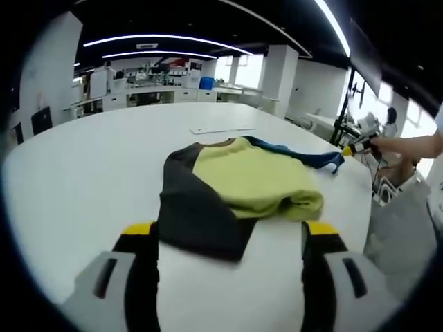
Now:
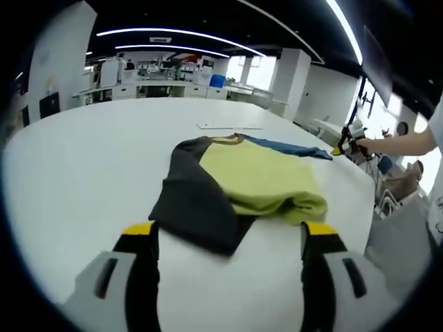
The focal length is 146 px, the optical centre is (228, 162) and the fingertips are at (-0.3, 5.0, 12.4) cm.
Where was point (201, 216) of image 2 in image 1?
[203, 224]
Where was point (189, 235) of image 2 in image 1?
[192, 246]
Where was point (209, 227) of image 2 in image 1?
[212, 235]
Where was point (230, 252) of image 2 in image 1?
[238, 256]
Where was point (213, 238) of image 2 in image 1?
[217, 245]
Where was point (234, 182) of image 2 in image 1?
[231, 187]
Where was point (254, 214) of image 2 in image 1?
[255, 216]
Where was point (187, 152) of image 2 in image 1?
[179, 162]
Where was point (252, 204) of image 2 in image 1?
[252, 207]
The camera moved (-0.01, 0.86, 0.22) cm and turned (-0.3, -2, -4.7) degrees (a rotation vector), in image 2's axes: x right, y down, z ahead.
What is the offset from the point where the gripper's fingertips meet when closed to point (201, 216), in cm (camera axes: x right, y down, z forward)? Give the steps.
Same point in image 1: (203, 224)
Lens distortion: small
Corrected for the turn = (203, 224) rotated by (0.3, 2, 4.7) degrees = (203, 221)
Parallax in y = 221 - 216 = 5 px, too small to triangulate
Depth by eye ≈ 17.9 cm
Right of the camera ≈ -3.5 cm
Down from the camera ≈ 7.1 cm
Offset = (right, down, depth) - fingertips = (-3.5, 7.1, 17.9) - (-0.3, 5.0, 12.4) = (-3.2, 2.1, 5.5) cm
If I closed now, would that point be between the fingertips? no
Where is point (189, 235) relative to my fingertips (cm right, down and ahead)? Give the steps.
Same point in image 1: (192, 246)
Lens distortion: too large to triangulate
Depth by eye ≈ 15.8 cm
Right of the camera ≈ -4.7 cm
Down from the camera ≈ 9.0 cm
Offset = (right, down, depth) - fingertips = (-4.7, 9.0, 15.8) - (-0.3, 5.0, 12.4) = (-4.4, 4.0, 3.4) cm
If I closed now, would that point be between the fingertips? no
